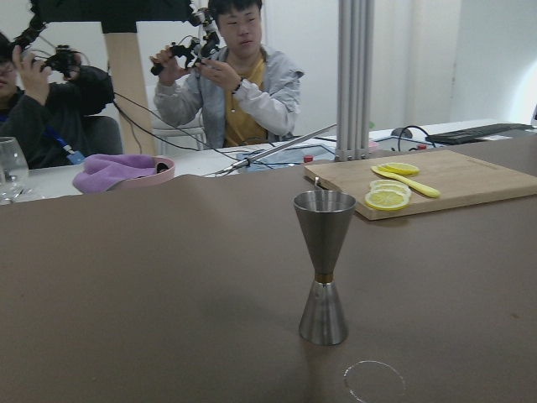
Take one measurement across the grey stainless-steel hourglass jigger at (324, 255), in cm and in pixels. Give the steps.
True span ~ 12.2 cm
Edge pixels: (324, 191), (324, 344)
Apparent span = 344 - 191 = 153 px
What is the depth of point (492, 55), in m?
2.490
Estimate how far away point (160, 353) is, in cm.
30.6
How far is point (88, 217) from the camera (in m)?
0.574
